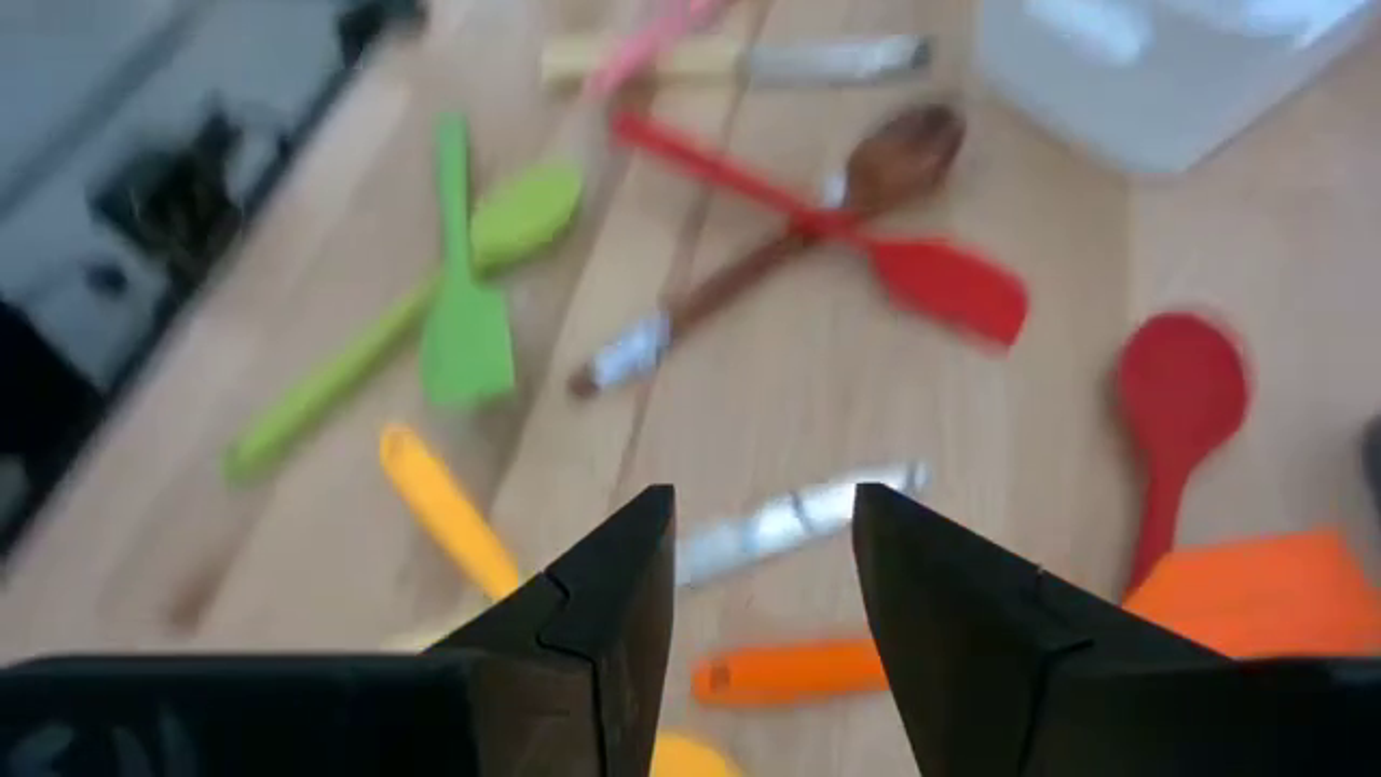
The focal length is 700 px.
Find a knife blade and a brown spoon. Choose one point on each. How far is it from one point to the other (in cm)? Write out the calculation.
Knife blade: at (797, 519), depth: about 25.8 cm
Brown spoon: at (866, 175), depth: about 32.7 cm
Difference across the image: about 15.5 cm
Depth difference = 32.7 - 25.8 = 6.9 cm
Distance = sqrt(difference across the image^2 + depth difference^2) = sqrt(15.5^2 + 6.9^2) = 17.0 cm
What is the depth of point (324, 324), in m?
0.339
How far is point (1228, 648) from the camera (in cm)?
20.7
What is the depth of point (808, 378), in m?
0.292
